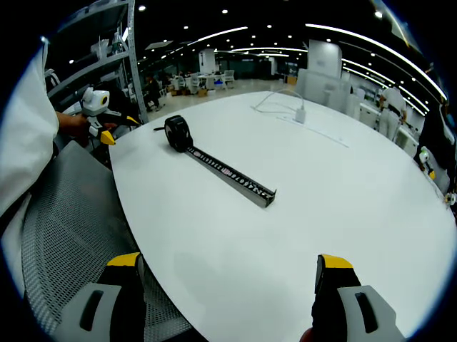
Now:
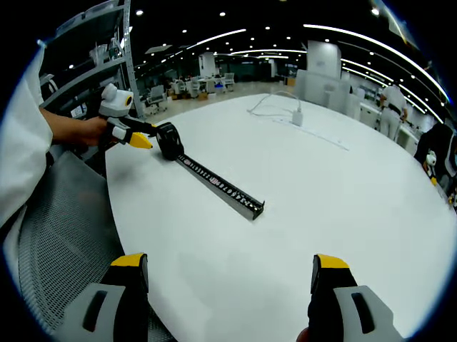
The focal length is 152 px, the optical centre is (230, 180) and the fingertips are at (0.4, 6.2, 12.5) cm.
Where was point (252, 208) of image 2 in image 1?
[264, 196]
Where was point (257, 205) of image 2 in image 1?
[269, 194]
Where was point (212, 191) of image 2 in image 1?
[224, 181]
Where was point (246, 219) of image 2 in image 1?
[259, 206]
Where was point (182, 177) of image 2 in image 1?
[192, 168]
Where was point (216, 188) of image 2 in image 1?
[228, 178]
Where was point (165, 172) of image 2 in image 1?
[174, 163]
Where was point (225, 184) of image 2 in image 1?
[237, 174]
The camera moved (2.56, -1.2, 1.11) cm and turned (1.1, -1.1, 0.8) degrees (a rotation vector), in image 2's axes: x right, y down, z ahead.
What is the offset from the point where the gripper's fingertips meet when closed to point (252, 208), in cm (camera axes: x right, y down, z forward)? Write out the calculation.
Match in image 1: (264, 196)
Lens distortion: too large to triangulate
Depth by eye: about 21.4 cm
Right of the camera = (x - centre x) * depth / focal length = (252 - 230) * 21.4 / 152 = 3.1 cm
Down from the camera = (y - centre y) * depth / focal length = (208 - 180) * 21.4 / 152 = 3.9 cm
From the fingertips = (right, down, depth) - fingertips = (3.1, 3.9, 21.4) - (0.4, 6.2, 12.5) = (2.7, -2.3, 8.9) cm
Would the fingertips close on that exact spot? no
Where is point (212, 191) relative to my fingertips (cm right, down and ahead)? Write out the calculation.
Match in image 1: (224, 181)
Lens distortion: small
With the camera's turn undone = (224, 181) rotated by (-1.1, 1.1, -0.8) degrees = (227, 184)
Disparity in x = 227 - 212 = 15 px
Pixels from centre = 227 - 230 = -3 px
Depth = (focal length * move right - pixels from centre * move ahead) / disparity = (152 * 2.56 - (-3) * 1.11) / 15 = (389.12 - (-3.33)) / 15 = 392.45 / 15 = 26.2 cm
Right of the camera = (x - centre x) * depth / focal length = (212 - 230) * 26.2 / 152 = -3.1 cm
Down from the camera = (y - centre y) * depth / focal length = (191 - 180) * 26.2 / 152 = 1.9 cm
From the fingertips = (right, down, depth) - fingertips = (-3.1, 1.9, 26.2) - (0.4, 6.2, 12.5) = (-3.5, -4.3, 13.7) cm
Would the fingertips close on that exact spot? no
